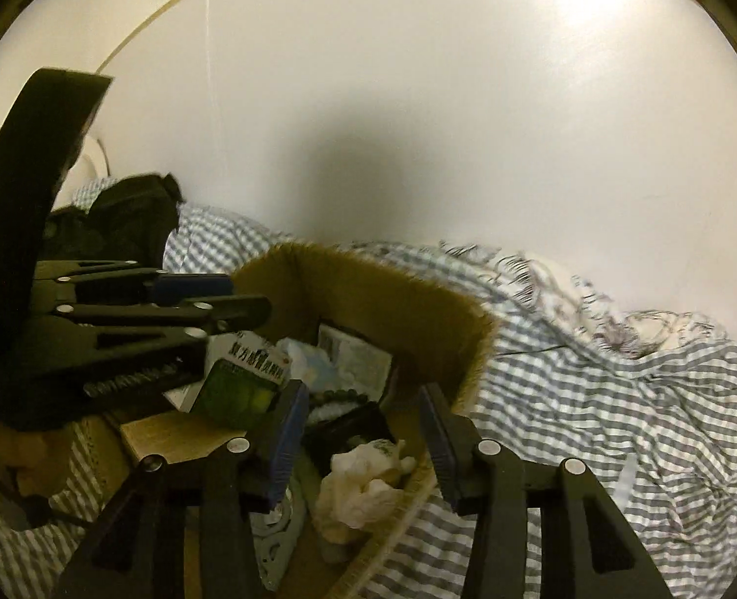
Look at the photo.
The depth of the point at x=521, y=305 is 31.4 centimetres.
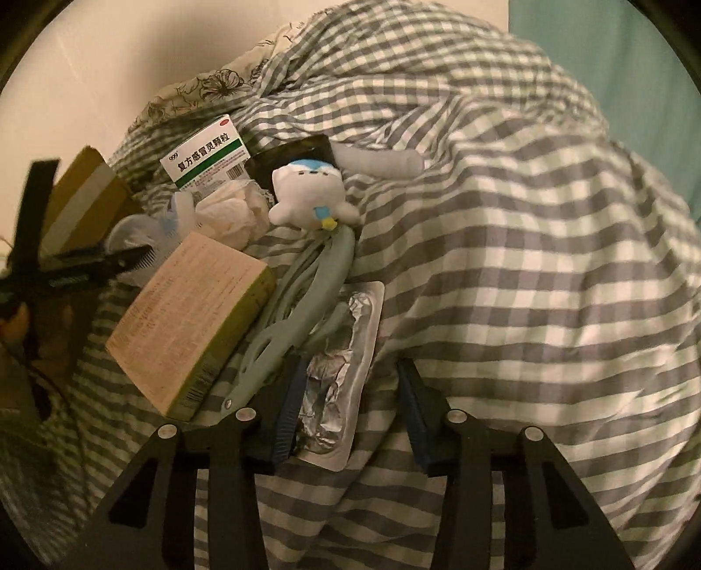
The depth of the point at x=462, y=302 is 11.0 centimetres.
